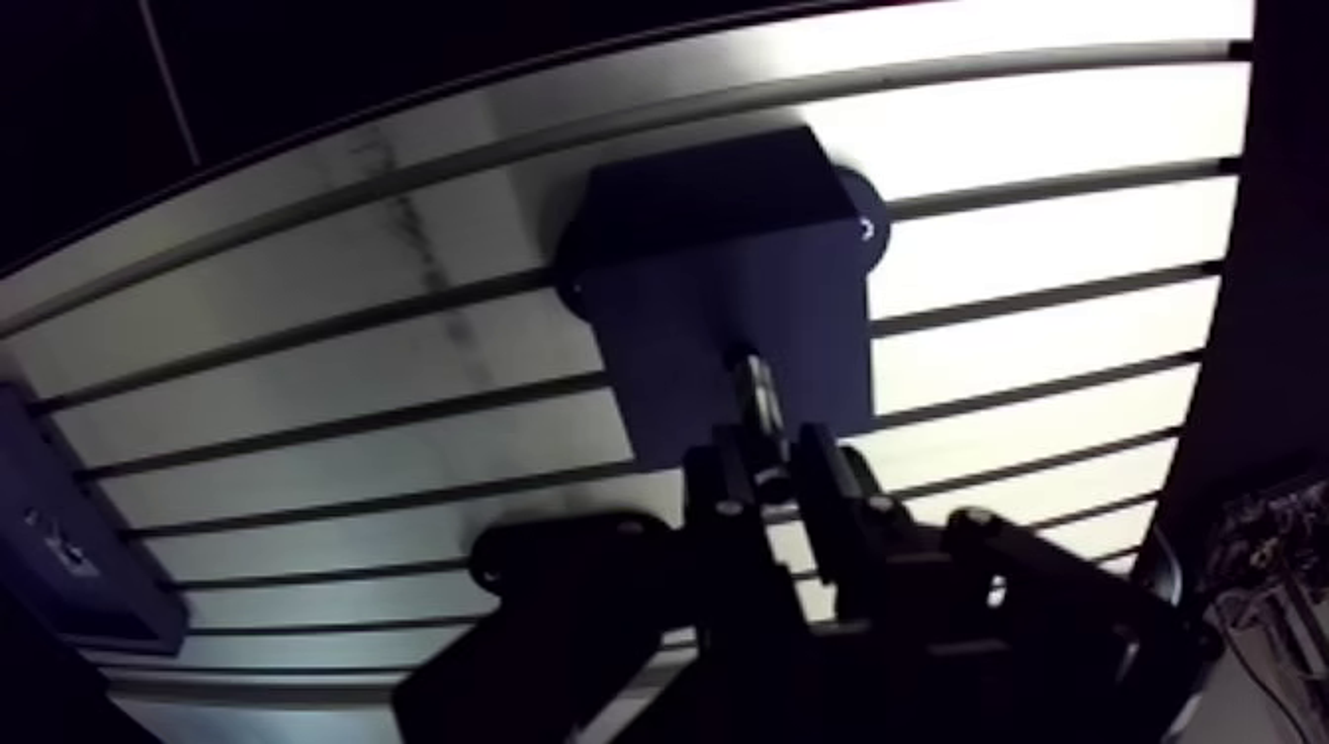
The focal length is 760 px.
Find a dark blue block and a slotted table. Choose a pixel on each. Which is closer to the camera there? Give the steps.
Dark blue block: at (722, 258), depth ≈ 19.0 cm
Slotted table: at (356, 297), depth ≈ 27.7 cm
Comparison: 19.0 < 27.7
Closer: dark blue block
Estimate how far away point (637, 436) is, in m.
0.224
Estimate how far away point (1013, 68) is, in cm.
22.2
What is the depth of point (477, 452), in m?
0.327
